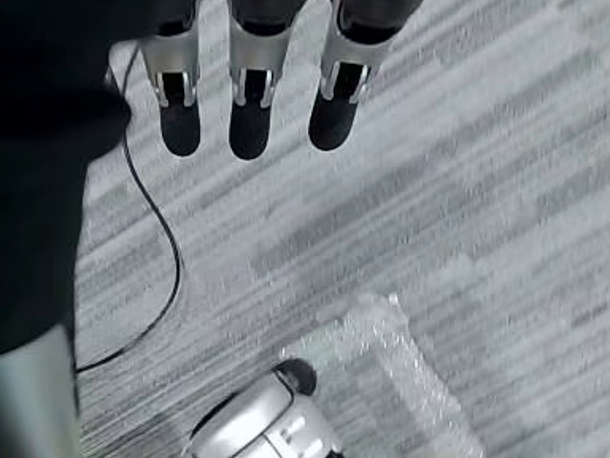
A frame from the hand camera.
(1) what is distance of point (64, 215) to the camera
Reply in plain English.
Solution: Around 0.089 meters.
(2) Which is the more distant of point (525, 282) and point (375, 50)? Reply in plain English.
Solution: Point (525, 282), by depth.
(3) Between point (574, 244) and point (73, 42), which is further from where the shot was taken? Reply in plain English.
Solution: My answer is point (574, 244).
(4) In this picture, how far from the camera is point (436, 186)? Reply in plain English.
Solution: It's roughly 0.684 meters from the lens.
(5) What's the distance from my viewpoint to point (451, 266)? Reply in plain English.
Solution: That's 0.661 meters.
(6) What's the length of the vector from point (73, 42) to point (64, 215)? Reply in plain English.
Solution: Best guess: 0.041 meters.
